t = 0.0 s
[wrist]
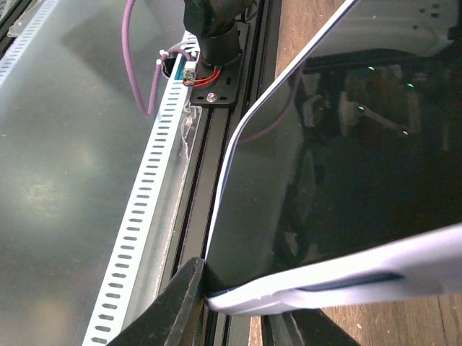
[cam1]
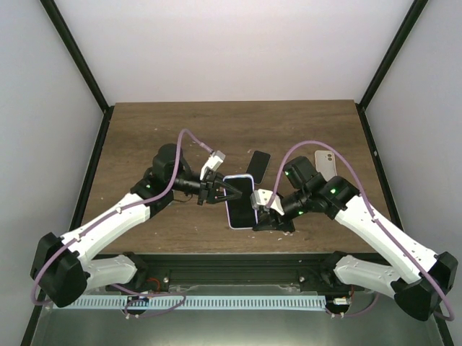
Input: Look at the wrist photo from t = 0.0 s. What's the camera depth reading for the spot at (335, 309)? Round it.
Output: About 28 centimetres.
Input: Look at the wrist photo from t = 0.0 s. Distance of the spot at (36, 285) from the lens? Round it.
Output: About 33 centimetres.
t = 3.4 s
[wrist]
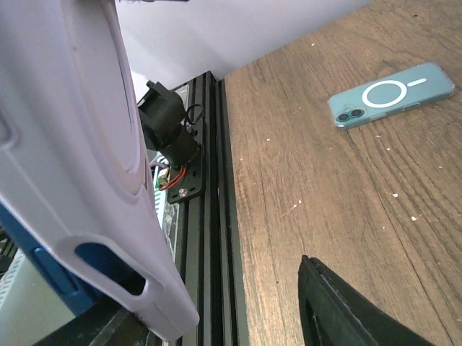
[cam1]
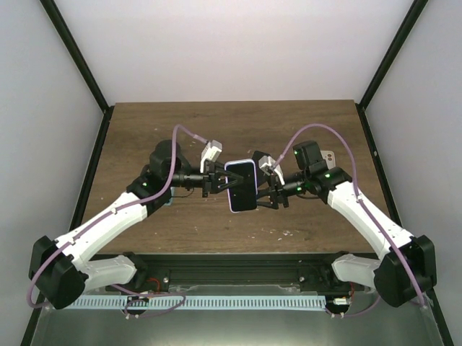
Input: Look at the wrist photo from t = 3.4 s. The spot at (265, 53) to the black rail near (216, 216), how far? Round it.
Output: About 47 centimetres.
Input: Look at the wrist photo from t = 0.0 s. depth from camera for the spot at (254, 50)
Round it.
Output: About 47 centimetres.
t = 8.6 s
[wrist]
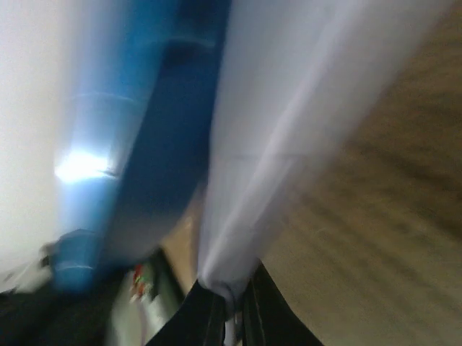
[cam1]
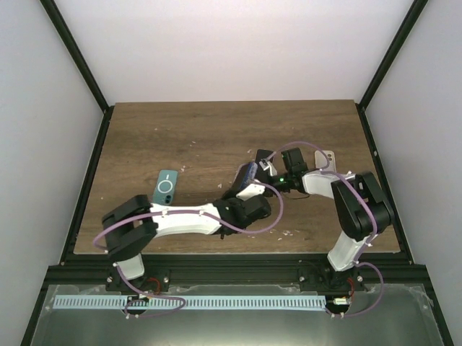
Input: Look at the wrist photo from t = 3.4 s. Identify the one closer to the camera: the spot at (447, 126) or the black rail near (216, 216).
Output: The spot at (447, 126).
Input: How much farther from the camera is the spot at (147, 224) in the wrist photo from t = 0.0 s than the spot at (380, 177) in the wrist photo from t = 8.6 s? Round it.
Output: 23 centimetres.
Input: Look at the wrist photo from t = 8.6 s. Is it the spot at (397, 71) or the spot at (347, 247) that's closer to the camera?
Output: The spot at (397, 71).
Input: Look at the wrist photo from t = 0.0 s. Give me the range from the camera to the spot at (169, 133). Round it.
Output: About 41 centimetres.
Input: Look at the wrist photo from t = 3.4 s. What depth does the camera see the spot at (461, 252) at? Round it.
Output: About 26 centimetres.
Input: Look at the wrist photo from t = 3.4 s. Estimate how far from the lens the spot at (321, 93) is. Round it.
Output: About 48 centimetres.
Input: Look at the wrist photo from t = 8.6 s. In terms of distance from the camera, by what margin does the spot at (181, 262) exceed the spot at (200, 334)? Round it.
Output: About 29 centimetres.
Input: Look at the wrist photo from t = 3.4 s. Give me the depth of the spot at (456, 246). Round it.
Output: About 26 centimetres.
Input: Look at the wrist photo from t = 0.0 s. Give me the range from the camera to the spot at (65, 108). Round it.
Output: About 47 centimetres.
